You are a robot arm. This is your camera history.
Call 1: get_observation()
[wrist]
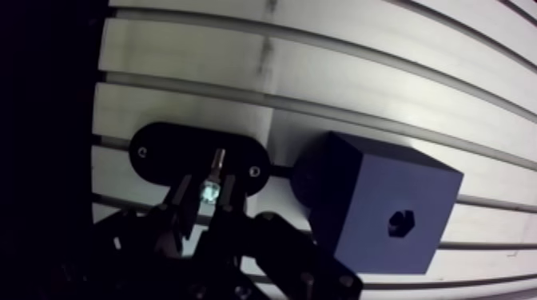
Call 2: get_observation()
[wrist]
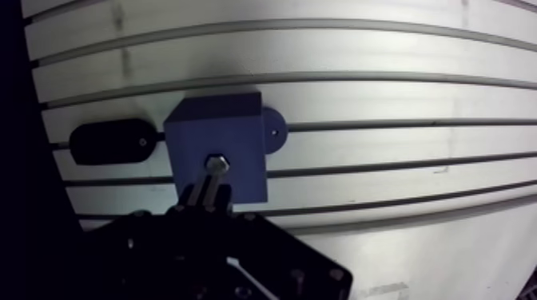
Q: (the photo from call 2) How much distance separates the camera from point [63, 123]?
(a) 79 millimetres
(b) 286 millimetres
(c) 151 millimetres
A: b
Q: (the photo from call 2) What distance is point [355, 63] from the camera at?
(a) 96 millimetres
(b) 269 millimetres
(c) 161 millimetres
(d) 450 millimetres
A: b
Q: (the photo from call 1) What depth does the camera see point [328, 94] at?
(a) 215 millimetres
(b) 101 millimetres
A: a
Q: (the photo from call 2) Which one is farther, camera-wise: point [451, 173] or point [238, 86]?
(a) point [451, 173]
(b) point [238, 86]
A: a
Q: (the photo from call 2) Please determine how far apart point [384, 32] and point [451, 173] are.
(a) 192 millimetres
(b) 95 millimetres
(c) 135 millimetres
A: a
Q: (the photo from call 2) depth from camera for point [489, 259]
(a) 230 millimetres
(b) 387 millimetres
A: b
